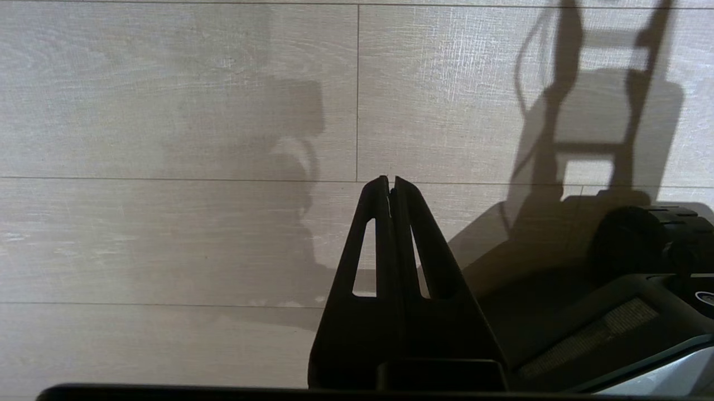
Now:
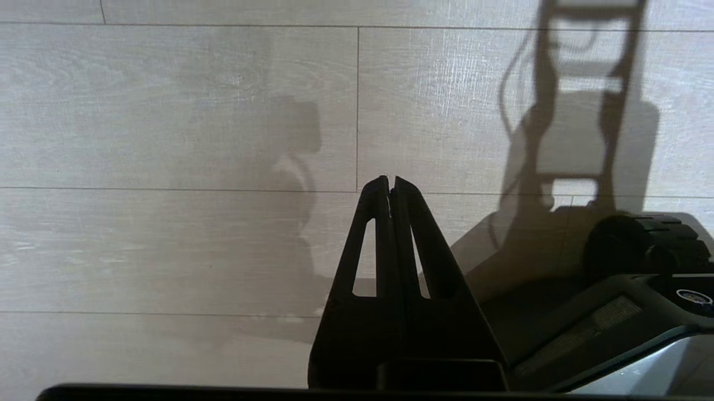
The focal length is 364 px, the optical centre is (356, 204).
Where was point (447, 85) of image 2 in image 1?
[453, 68]
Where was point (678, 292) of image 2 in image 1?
[697, 294]
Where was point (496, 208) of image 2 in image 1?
[502, 198]
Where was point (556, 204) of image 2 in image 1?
[566, 193]
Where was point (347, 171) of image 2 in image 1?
[346, 160]
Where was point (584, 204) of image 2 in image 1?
[595, 193]
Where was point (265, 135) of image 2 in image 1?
[259, 122]
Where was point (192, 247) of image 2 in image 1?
[187, 238]
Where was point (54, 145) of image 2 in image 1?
[37, 133]
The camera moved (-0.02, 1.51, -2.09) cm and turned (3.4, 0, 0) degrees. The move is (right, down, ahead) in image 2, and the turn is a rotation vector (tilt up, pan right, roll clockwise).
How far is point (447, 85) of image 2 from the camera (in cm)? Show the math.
Same point in image 1: (453, 68)
Lens distortion: small
With the camera's turn undone = (453, 68) rotated by (-3.4, 0, 0) degrees = (451, 92)
Disparity in y = 92 − 85 = 7 px, too small to triangulate
Depth ≈ 42.8 cm
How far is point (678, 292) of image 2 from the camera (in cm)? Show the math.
Same point in image 1: (697, 294)
Lens distortion: small
With the camera's turn undone = (697, 294) rotated by (-3.4, 0, 0) degrees = (703, 317)
Disparity in x = 703 − 678 = 25 px
Pixels from centre = 703 − 356 = 347 px
Depth = (focal length × move right − pixels from centre × move ahead) ÷ disparity = (364 × (-0.02) − 347 × (-2.09)) ÷ 25 = (-7.28 − (-725.23)) ÷ 25 = 717.95 ÷ 25 = 28.7 cm
